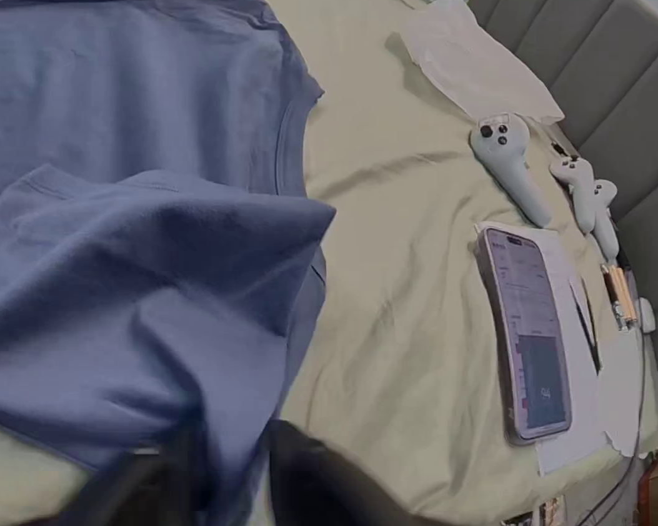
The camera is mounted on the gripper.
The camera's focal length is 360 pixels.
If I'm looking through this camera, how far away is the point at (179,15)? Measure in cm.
~30.4 centimetres
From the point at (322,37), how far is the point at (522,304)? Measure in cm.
~36.2 centimetres
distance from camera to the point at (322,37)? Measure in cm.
~38.5 centimetres
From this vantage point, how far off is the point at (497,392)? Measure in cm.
~21.3 centimetres
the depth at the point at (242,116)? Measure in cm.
~24.7 centimetres
